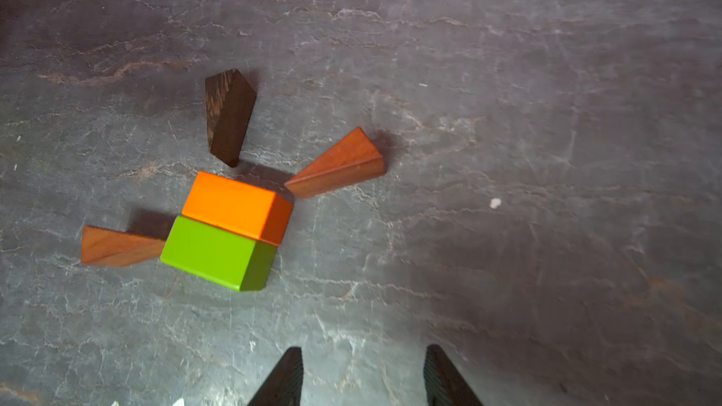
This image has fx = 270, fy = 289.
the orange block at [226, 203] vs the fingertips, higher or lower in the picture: Higher
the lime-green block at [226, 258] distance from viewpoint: 6in
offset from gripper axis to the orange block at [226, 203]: Left 3in, then up 1in
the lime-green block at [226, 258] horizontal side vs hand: Left
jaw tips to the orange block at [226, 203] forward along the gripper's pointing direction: 4in
